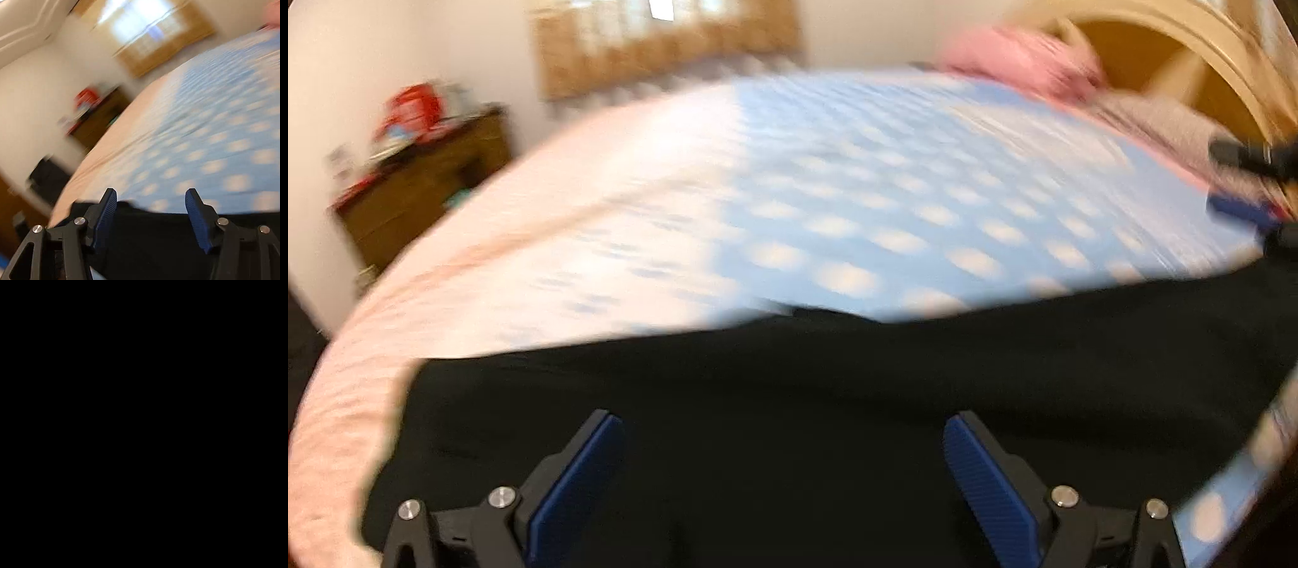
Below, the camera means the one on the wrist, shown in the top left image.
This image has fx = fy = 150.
Relative to the camera, is the black cloth @ 173,254 farther off than pixel 186,34? True or false? False.
I need the actual distance from the black cloth @ 173,254 to pixel 245,95, not the on-screen one. Tell me briefly. I'd say 37.2 centimetres.
which one is more distant pixel 132,59 or pixel 245,95
Tell me briefly. Pixel 132,59 is further.
